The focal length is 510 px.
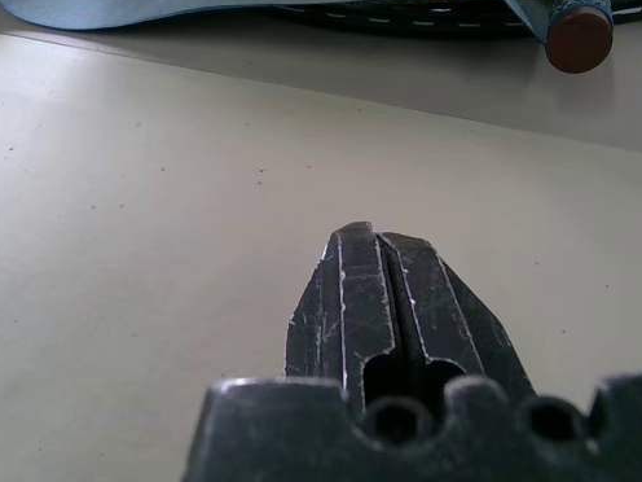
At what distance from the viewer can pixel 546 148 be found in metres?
0.175

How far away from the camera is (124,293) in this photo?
0.440 feet

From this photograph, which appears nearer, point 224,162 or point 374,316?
point 374,316

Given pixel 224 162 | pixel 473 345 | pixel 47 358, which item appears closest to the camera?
pixel 473 345

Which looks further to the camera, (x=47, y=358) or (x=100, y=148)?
(x=100, y=148)

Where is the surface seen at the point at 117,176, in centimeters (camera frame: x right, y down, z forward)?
(-6.4, -2.0, 16.3)

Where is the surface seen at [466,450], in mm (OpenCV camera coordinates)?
(15, 22, 52)

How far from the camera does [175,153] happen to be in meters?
0.171

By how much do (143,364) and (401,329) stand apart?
0.077 m

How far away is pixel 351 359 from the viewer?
61 mm

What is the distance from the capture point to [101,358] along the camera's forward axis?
12.2 centimetres

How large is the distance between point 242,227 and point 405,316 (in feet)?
0.289

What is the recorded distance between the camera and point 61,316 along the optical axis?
0.130m

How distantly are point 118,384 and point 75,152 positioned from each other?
3.48 inches

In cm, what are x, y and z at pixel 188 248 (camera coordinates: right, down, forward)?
(-3.7, 0.2, 14.4)

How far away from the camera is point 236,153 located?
0.561 ft

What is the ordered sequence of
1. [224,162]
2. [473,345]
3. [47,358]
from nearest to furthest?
[473,345] < [47,358] < [224,162]

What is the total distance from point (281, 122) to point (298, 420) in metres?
0.142

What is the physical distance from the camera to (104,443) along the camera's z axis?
0.110 m

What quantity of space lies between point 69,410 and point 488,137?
15.1 centimetres

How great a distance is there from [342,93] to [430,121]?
3.6 cm

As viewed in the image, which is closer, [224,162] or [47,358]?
[47,358]

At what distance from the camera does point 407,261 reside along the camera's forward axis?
0.252 feet
